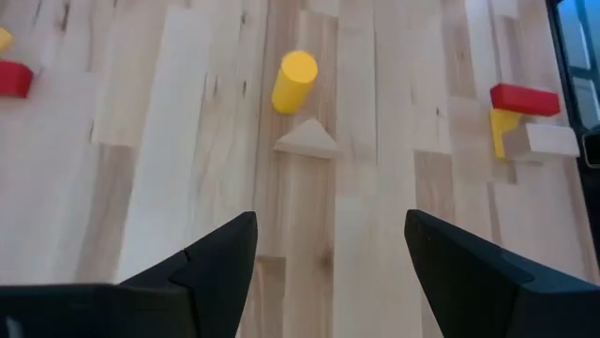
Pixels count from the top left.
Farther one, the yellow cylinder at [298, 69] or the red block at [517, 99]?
the red block
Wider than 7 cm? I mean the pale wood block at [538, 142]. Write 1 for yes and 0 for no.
0
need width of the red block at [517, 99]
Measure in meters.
0.027 m
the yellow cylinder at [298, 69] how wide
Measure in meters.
0.029 m
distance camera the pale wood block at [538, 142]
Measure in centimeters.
29.4 cm
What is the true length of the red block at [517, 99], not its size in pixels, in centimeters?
7.8 cm
